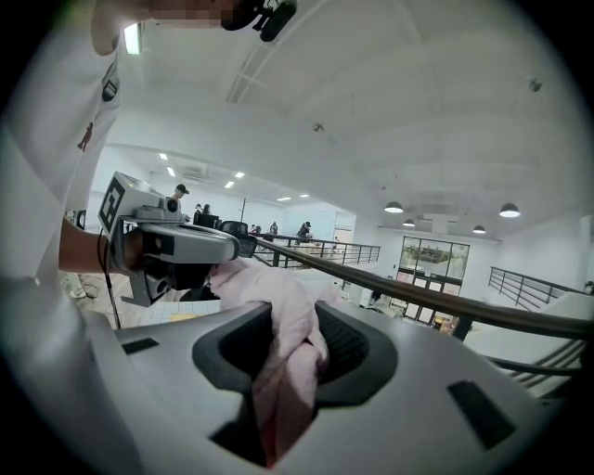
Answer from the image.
Q: Can you see whether point 393,158 or point 359,276 is farther from the camera?
A: point 393,158
Q: how far away is point 241,237 from point 422,207
A: 22.8 feet
Q: Range to point 241,237?
A: 4.5 feet
